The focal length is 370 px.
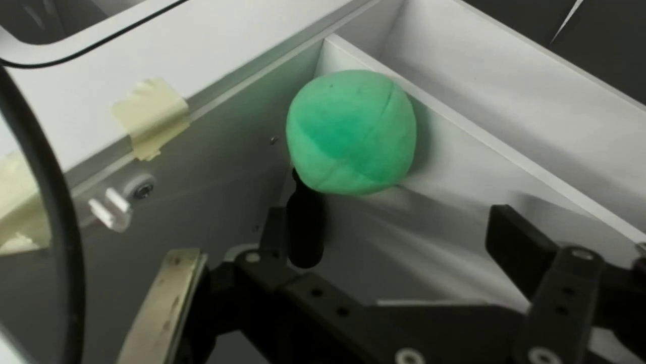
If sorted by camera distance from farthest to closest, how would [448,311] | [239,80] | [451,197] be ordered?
[451,197] → [239,80] → [448,311]

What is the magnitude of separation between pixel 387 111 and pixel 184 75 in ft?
0.294

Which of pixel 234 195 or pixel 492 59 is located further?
pixel 492 59

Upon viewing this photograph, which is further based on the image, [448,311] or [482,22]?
[482,22]

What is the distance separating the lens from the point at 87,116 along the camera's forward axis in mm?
131

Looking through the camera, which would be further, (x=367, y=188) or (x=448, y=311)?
(x=367, y=188)

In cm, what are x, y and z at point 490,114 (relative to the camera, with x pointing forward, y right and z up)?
(28.9, 13.2, 5.3)

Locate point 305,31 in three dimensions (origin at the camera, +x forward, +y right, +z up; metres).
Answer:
(0.193, -0.009, 0.079)

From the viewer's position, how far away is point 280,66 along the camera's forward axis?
0.617ft

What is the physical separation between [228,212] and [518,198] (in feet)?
0.546

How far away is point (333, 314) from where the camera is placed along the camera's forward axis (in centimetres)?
8.4

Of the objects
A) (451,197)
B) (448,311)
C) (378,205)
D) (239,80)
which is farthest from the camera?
(378,205)

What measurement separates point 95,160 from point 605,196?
0.319 metres

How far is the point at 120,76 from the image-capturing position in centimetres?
14.4

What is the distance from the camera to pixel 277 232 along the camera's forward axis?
13.4 centimetres

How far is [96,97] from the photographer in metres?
0.136

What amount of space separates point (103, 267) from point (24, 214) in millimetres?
56

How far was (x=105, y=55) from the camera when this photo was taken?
147 mm

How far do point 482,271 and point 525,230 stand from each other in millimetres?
98

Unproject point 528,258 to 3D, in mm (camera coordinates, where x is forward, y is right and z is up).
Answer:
(134, 75, -28)

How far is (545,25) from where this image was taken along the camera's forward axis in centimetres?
31.9

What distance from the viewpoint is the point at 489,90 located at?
0.923 feet

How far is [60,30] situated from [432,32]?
1.009ft
